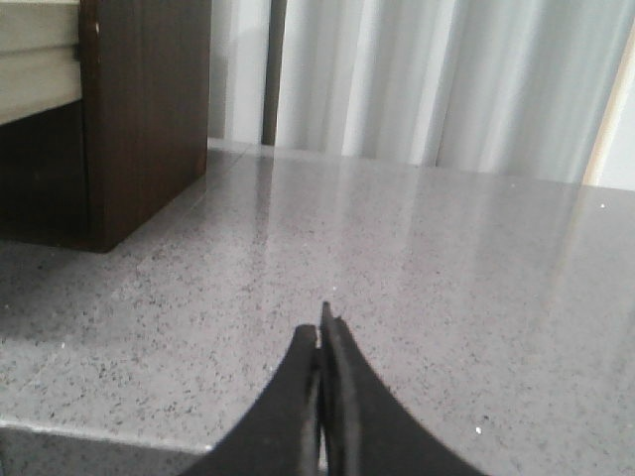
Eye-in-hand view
- viewer distance to point x=256, y=385 (m): 0.260
- point x=398, y=348 camera depth (m): 0.307
- measured depth of point x=148, y=19 (m): 0.387
- closest to lens, point x=43, y=101 or point x=308, y=398: point x=308, y=398
- point x=218, y=274 depth (m): 0.369
